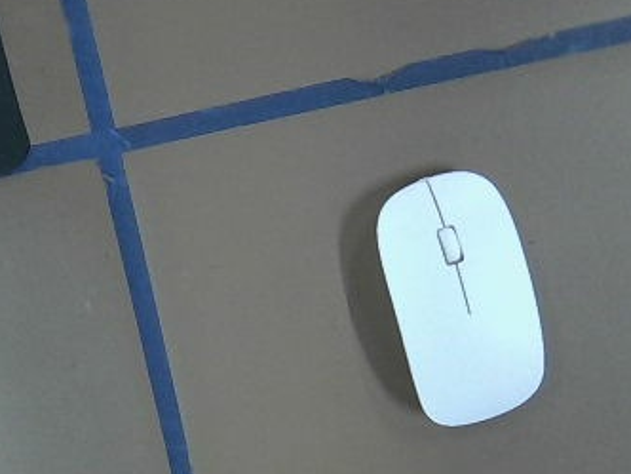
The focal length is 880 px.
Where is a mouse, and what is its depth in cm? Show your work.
Pixel: (453, 257)
Edges: (430, 178), (496, 416)
Size in the image = √((496 - 430)² + (416 - 178)²) = 247 px
Real size ≈ 10.3 cm
Depth = focal length · real size / size in the image = 880 · 10.3 / 247 = 36.7 cm
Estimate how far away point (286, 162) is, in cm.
34.4
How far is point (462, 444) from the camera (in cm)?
38.1
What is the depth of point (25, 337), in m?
0.36
